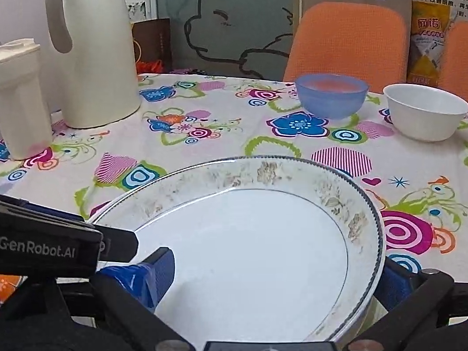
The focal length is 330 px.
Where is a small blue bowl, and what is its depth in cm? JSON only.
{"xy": [325, 95], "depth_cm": 39.1}
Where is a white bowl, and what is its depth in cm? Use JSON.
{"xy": [425, 113], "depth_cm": 33.5}
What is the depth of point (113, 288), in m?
0.076
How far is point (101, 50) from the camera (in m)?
0.378
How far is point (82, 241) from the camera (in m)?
0.102
